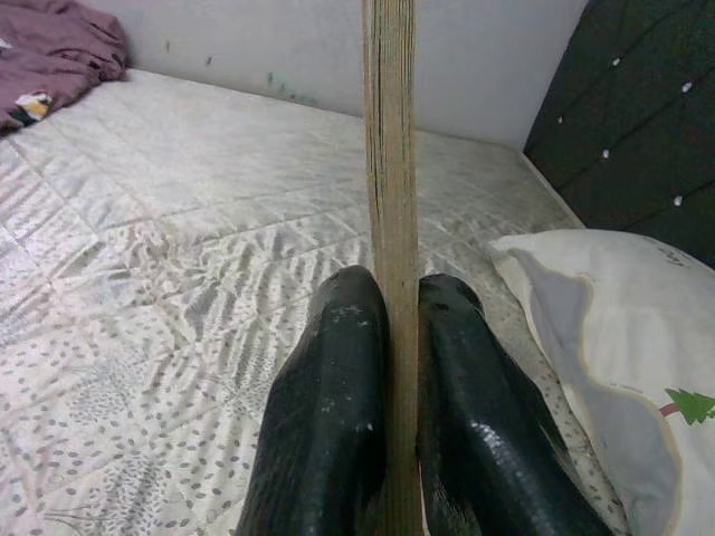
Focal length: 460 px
Prompt: How much further from the camera does the point at 322,189 appear to be than the point at 630,323?
Response: 0.413 m.

Prompt: distance the point at 630,323 and the point at 137,238
Response: 0.693 m.

Prompt: Given the point at 137,238 and the point at 684,293, return the one farther from the camera.
Response: The point at 137,238.

Prompt: Find the depth of the point at 213,132.
Response: 1.086 m.

Prompt: Compute the norm of the vector from the point at 213,132 to the point at 684,293.
Response: 0.983 m.

Prompt: What's the camera depth reading for the point at 221,408?
Response: 0.490 m.

Prompt: Estimate how far from the lens the point at 676,422 is.
Response: 0.446 m.

Prompt: What distance separates the point at 322,189 from the point at 676,422?
Response: 0.721 m.

